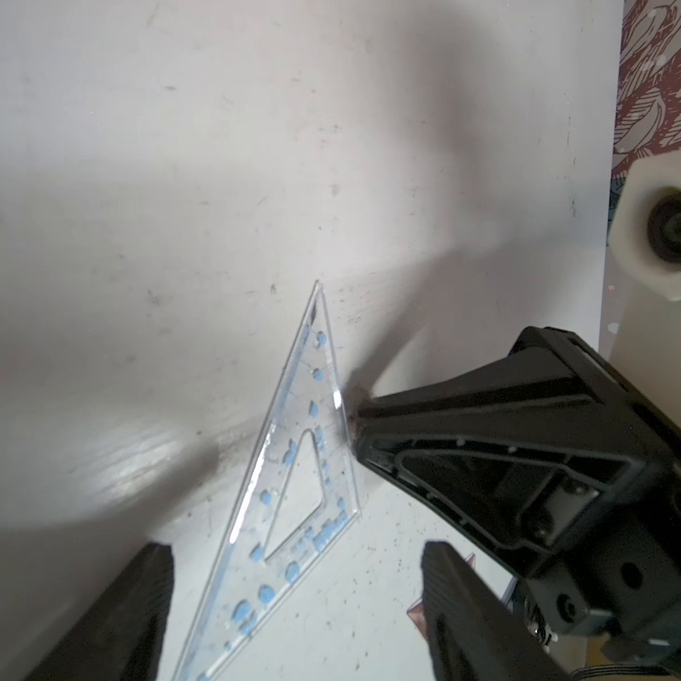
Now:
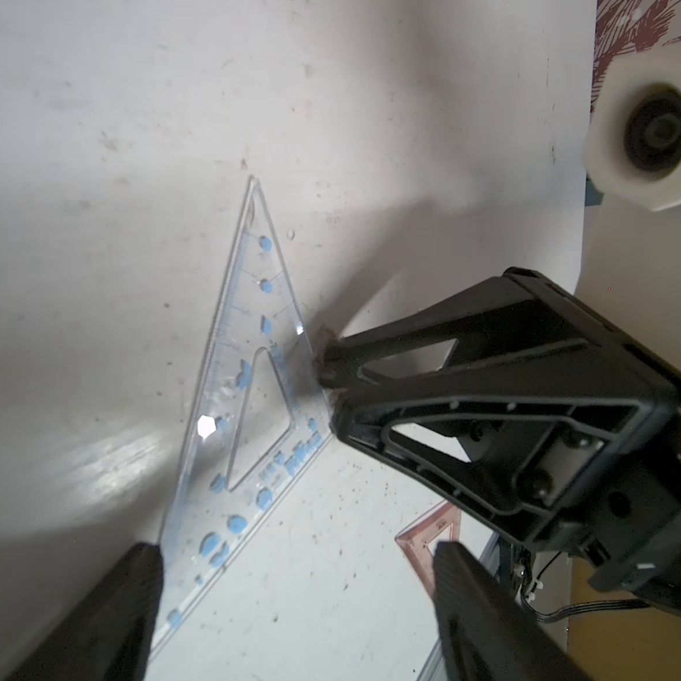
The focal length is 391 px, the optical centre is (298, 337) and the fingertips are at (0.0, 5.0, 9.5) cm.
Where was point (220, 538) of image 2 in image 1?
[250, 606]
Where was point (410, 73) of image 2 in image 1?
[438, 133]
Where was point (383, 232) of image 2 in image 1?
[413, 287]
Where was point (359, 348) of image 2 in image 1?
[391, 409]
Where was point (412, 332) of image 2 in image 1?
[444, 398]
